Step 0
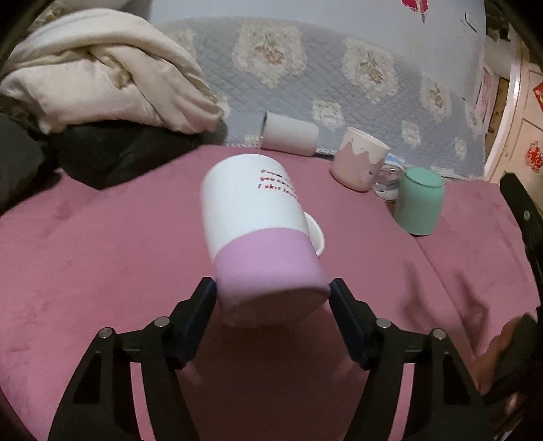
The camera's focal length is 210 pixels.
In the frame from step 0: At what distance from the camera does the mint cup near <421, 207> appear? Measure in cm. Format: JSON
{"value_cm": 26.1}
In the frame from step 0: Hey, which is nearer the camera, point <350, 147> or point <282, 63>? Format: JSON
{"value": "point <350, 147>"}
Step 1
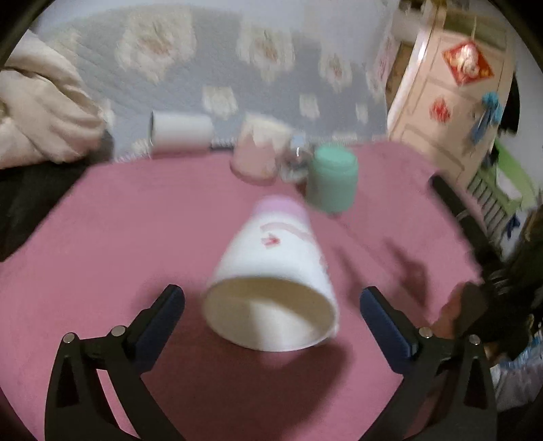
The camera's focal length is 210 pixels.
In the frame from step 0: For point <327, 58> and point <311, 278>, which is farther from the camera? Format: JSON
{"value": "point <327, 58>"}
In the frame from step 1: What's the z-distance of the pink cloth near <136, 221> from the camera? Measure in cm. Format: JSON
{"value_cm": 18.7}
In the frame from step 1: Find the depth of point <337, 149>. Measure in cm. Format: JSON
{"value_cm": 31.8}
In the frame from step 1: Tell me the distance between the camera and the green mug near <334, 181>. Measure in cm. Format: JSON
{"value_cm": 30.4}
